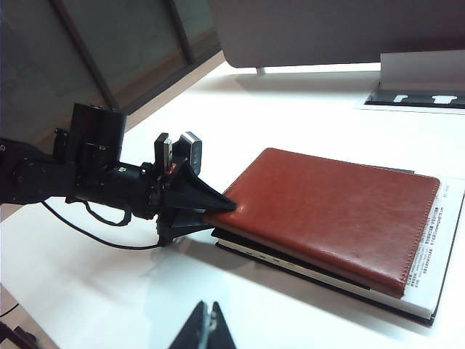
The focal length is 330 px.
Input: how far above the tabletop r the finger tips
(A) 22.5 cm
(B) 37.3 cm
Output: (A)
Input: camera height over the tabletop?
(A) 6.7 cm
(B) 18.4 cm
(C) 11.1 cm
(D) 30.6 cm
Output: (D)
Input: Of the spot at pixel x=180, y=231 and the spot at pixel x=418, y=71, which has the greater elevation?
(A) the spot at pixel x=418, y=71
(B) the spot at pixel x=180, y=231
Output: (B)
